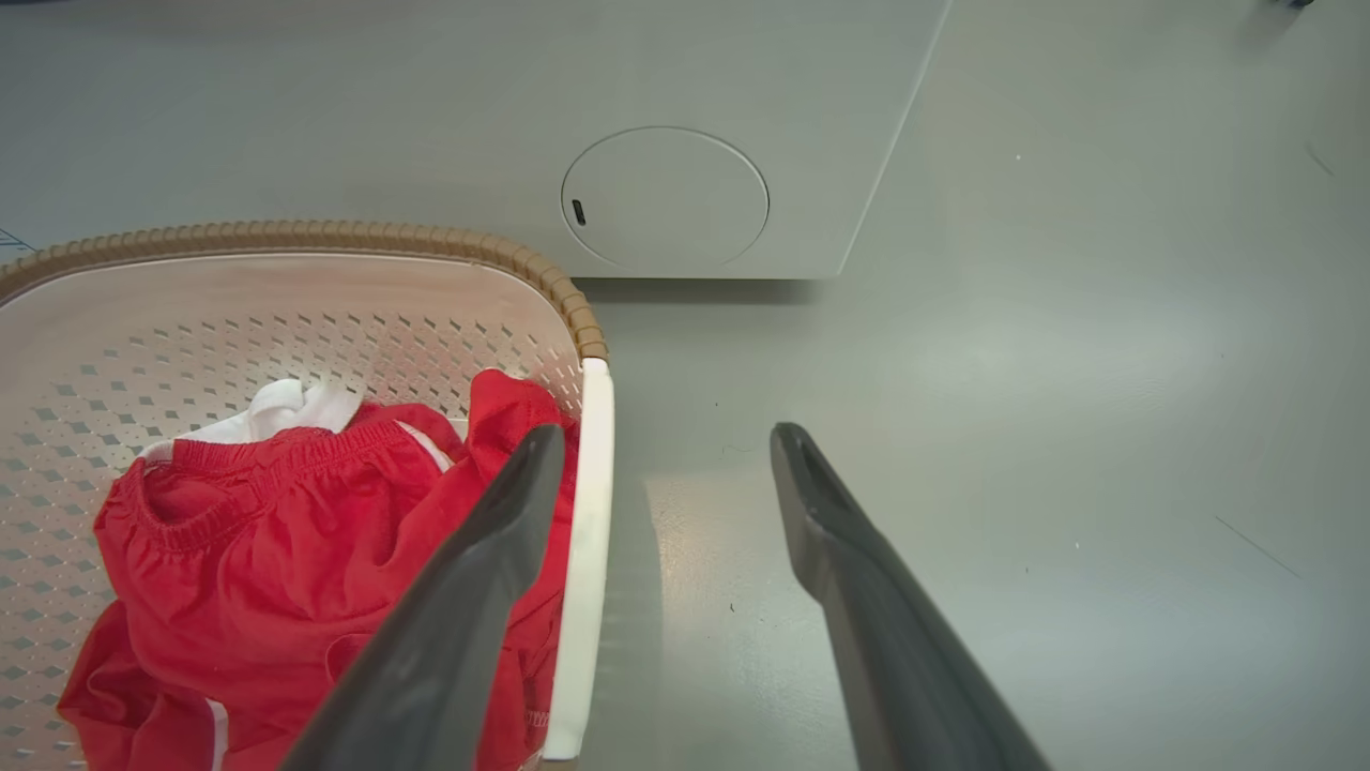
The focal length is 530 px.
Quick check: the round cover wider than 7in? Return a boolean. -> False
